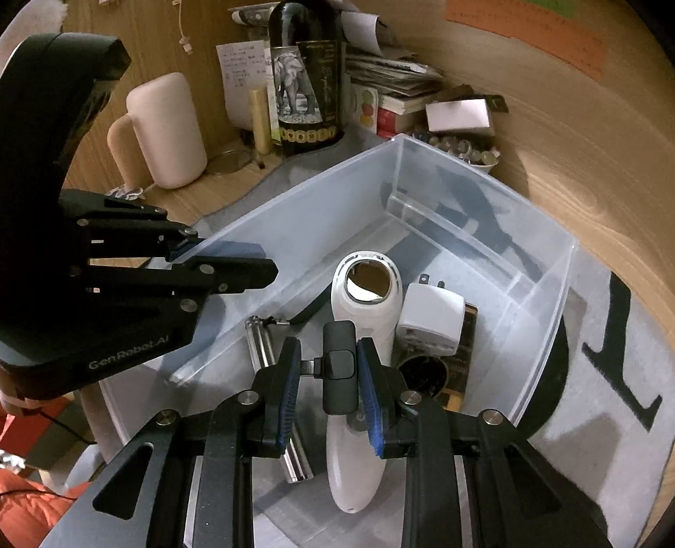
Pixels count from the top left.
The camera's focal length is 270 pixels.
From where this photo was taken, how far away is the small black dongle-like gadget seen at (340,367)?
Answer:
11.6cm
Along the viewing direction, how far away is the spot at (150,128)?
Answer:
22.7cm
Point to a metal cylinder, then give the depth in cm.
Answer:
(263,345), 15.1cm
